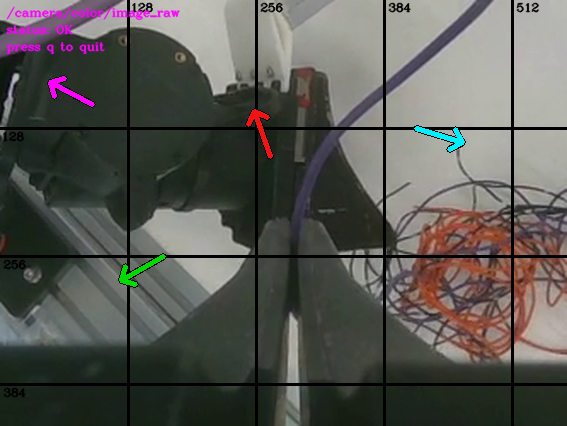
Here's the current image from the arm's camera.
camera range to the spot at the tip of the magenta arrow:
26.4 cm
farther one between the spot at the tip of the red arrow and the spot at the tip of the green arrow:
the spot at the tip of the green arrow
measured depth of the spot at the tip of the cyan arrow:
47.2 cm
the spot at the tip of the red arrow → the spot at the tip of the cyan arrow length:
20.7 cm
